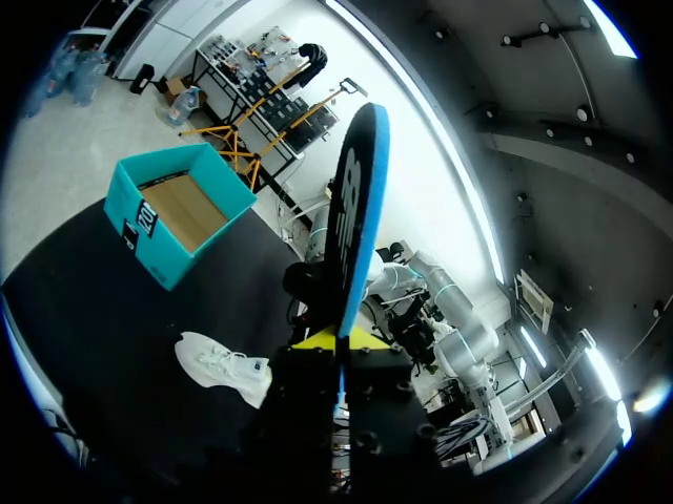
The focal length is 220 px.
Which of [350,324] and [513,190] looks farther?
[513,190]

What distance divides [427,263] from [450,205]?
10.729 feet

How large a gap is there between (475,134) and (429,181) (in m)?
1.14

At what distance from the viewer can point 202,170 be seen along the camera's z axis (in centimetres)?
64.2

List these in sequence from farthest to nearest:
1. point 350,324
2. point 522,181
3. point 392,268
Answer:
point 522,181 > point 392,268 > point 350,324

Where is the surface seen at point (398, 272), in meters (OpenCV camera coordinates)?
(0.190, 0.085, 0.720)

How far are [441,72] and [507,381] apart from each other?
7044 millimetres

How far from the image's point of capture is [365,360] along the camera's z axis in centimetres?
7.6

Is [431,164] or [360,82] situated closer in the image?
[360,82]

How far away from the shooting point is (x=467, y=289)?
14.269 ft

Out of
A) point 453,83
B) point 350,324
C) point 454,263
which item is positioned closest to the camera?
point 350,324

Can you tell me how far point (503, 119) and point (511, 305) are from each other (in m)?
4.54

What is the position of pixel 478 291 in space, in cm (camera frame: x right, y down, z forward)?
(324.1, 104.3, 442.4)

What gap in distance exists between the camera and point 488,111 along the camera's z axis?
2.30 m

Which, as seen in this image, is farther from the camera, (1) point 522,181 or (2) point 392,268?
(1) point 522,181

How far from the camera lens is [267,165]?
3.06 meters

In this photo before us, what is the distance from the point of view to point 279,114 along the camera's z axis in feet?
7.96

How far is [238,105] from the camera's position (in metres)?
2.60

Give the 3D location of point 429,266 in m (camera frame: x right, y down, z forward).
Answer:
(0.315, 0.068, 0.745)

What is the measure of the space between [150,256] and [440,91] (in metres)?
3.59

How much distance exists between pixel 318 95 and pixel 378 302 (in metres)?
3.90

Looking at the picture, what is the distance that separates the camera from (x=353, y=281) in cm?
8.9

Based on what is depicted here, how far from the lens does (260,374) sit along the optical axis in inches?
13.02
